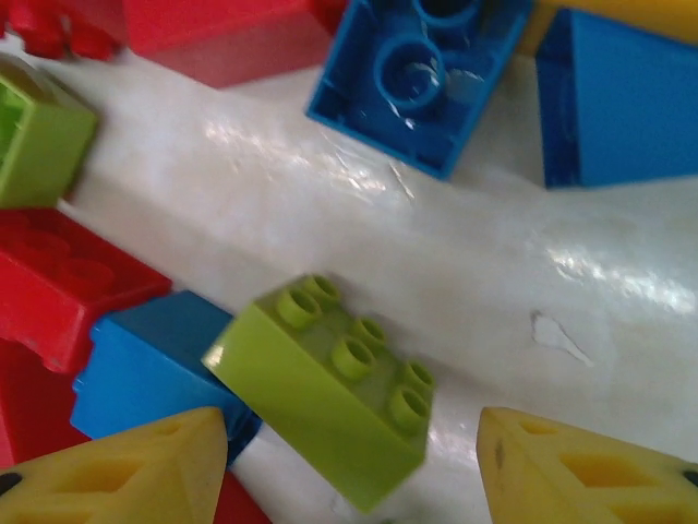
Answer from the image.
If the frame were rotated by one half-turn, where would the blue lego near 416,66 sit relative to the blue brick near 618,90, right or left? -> Right
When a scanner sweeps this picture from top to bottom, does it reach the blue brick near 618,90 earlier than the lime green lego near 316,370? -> Yes
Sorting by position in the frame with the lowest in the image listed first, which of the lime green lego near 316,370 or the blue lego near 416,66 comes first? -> The lime green lego
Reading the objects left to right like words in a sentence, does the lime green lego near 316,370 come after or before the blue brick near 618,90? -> Before
